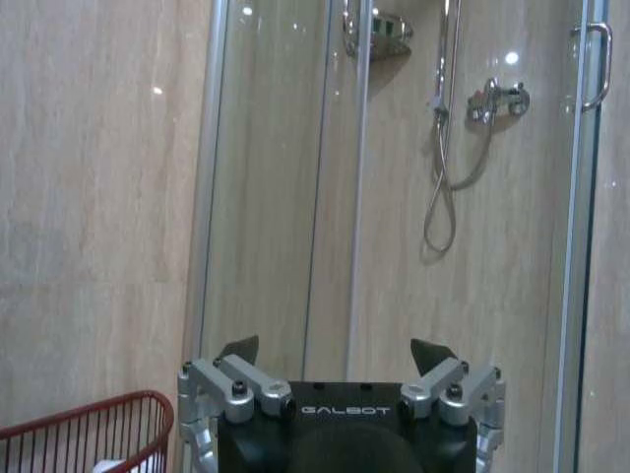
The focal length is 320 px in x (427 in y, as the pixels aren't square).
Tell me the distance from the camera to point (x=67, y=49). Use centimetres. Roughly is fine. Approx. 62 cm.
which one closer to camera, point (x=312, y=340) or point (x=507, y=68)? Point (x=312, y=340).
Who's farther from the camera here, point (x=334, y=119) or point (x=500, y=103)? Point (x=500, y=103).
